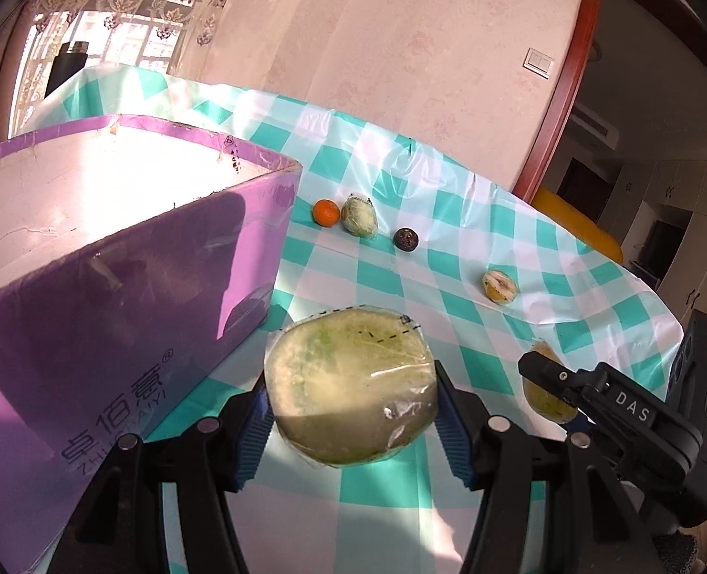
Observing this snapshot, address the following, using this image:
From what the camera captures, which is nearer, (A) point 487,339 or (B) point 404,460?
(B) point 404,460

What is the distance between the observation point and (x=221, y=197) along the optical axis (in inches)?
3.68

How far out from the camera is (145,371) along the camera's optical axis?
0.089 metres

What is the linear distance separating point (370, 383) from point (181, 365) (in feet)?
0.298

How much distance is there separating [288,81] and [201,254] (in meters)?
0.963

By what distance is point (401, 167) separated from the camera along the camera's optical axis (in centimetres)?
46.6

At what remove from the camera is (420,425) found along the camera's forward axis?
3.53 inches

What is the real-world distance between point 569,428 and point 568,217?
1.442 m

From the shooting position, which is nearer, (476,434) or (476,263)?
(476,434)

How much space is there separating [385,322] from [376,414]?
0.112ft

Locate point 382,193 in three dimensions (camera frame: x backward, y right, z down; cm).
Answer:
(-47.1, 4.8, -15.6)

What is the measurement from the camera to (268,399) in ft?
0.321

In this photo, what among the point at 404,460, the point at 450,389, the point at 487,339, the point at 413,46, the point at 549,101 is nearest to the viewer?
the point at 450,389

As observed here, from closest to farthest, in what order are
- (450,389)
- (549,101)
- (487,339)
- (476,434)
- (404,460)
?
1. (476,434)
2. (450,389)
3. (404,460)
4. (487,339)
5. (549,101)

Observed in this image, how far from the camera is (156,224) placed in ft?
0.219

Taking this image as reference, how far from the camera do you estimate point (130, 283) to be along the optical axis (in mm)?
66

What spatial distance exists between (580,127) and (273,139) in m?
4.805

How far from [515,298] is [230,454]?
47.1 centimetres

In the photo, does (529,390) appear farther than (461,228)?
No

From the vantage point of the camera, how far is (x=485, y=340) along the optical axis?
12.27 inches

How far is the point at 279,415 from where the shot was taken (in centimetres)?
9.3

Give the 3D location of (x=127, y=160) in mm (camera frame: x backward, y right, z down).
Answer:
(-212, -228, -129)

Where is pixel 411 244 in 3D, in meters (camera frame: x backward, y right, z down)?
(-0.444, 0.089, -0.066)
